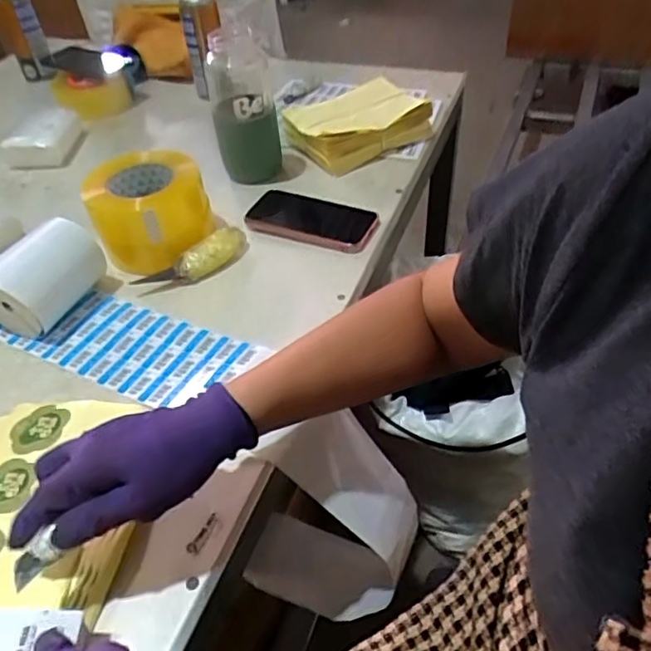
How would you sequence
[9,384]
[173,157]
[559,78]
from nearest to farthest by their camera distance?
1. [9,384]
2. [173,157]
3. [559,78]

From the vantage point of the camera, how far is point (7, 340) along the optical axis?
0.63m

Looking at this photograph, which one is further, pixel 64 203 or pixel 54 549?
pixel 64 203

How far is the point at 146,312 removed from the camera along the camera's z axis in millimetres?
648

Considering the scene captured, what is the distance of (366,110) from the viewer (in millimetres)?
858

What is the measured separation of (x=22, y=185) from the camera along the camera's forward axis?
860mm

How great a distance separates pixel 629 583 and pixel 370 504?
296mm

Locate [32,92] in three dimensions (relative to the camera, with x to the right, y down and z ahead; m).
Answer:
(-0.545, -0.434, 1.086)

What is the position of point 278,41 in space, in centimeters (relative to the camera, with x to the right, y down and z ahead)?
(-10.4, -62.7, 128.9)

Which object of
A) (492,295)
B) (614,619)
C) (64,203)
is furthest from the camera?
(64,203)

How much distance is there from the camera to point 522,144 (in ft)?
5.49

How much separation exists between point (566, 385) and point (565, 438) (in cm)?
2.6

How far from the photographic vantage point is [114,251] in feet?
2.13

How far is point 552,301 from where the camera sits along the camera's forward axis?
0.29 meters

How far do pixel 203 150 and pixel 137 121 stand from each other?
4.80 inches

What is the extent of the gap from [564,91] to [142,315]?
1650 mm

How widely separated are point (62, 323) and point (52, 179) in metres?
0.32

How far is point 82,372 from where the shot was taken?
0.59 metres

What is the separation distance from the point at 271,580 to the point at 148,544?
23.2 centimetres

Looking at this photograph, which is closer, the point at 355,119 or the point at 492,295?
the point at 492,295

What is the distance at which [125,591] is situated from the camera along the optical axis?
0.43 metres

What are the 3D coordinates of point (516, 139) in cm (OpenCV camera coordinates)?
(54.1, -52.7, 165.0)

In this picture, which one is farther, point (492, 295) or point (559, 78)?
point (559, 78)
